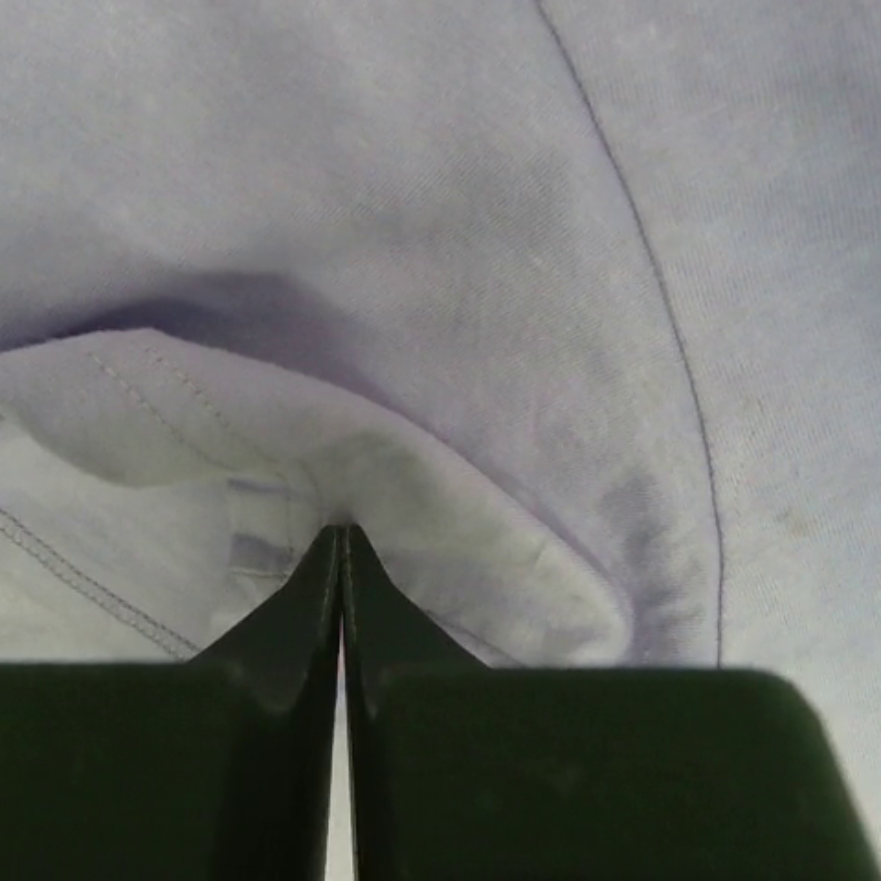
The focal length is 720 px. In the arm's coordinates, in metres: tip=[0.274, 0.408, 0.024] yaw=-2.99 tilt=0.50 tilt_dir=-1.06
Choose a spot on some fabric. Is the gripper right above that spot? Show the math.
Fabric: pixel (544, 292)
Where the gripper would land: (344, 533)
Offset right in the image ≈ 0.036 m
Offset up in the image ≈ 0.053 m
Image right, in the arm's axes = (cos(yaw), sin(yaw)) = (cos(-2.99), sin(-2.99)) = (-0.989, -0.151)
Image up, in the arm's axes = (-sin(yaw), cos(yaw)) = (0.151, -0.989)
Move = offset right × image right + offset up × image up = 0.036 × (-0.989, -0.151) + 0.053 × (0.151, -0.989) = (-0.028, -0.058) m
Goal = tip + move = (0.274, 0.408) + (-0.028, -0.058) = (0.246, 0.350) m
Distance to move = √((-0.028)² + (-0.058)²) = 0.064 m
Lined up (within 0.02 m)? 0.064 ≥ 0.02, so no
